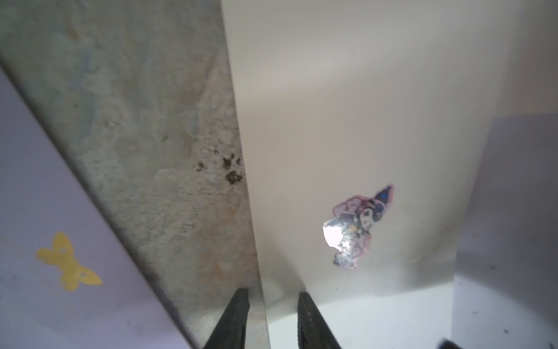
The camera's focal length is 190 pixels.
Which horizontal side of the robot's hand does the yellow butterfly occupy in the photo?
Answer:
left
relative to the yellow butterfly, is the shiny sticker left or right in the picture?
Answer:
right
